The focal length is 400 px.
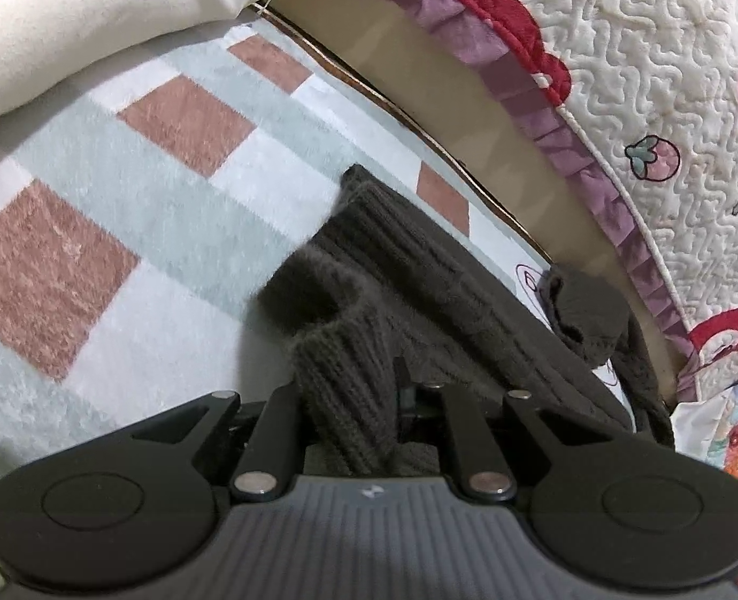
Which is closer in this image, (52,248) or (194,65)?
(52,248)

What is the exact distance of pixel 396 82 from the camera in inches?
15.10

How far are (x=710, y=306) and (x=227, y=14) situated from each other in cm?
75.5

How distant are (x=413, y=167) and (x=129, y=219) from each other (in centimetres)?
26.5

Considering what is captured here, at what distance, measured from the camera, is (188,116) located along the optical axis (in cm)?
20.3

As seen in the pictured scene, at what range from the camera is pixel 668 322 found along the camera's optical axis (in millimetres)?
521

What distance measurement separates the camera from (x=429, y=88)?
0.381 m

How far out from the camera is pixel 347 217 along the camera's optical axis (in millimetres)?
209

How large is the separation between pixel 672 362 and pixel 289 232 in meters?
0.733

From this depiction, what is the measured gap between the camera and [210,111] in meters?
0.217

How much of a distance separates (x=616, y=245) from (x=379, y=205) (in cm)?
40.1

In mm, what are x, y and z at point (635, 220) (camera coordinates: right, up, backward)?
(340, 95, -421)

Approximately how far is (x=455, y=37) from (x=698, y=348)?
0.618m

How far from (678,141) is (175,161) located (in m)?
0.504

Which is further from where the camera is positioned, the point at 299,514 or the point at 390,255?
the point at 390,255

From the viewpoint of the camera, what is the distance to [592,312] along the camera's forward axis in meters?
0.433

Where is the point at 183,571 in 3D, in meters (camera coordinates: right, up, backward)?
(-0.025, -0.038, -0.041)

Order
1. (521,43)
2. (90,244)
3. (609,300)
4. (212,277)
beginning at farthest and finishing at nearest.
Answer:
(609,300), (521,43), (212,277), (90,244)

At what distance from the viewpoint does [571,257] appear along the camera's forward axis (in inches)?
19.48

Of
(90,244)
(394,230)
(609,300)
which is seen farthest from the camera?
(609,300)

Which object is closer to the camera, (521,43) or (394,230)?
(394,230)

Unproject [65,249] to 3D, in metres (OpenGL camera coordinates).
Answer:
(-0.124, 0.018, -0.128)

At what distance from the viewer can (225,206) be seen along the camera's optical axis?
19.6 cm
